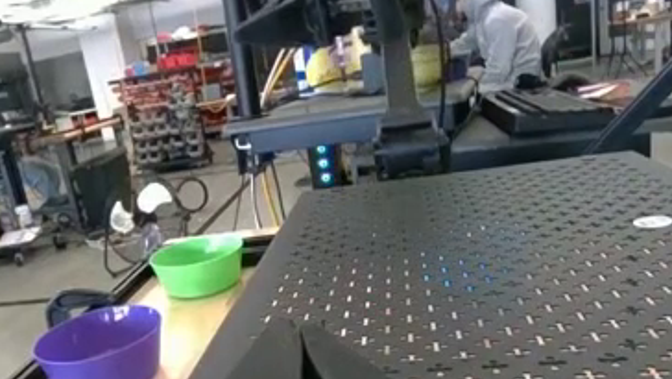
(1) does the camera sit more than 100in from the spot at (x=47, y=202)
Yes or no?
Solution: yes
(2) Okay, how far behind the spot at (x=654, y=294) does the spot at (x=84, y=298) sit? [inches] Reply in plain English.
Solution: Something like 14in.
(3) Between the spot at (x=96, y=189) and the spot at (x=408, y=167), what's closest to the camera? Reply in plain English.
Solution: The spot at (x=408, y=167) is closer to the camera.
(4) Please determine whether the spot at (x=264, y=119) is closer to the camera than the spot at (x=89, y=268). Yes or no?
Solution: yes
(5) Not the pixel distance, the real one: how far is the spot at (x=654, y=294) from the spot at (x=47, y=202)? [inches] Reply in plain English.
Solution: It comes to 150in.
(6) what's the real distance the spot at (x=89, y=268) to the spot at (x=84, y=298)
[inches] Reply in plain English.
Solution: It's about 105in.
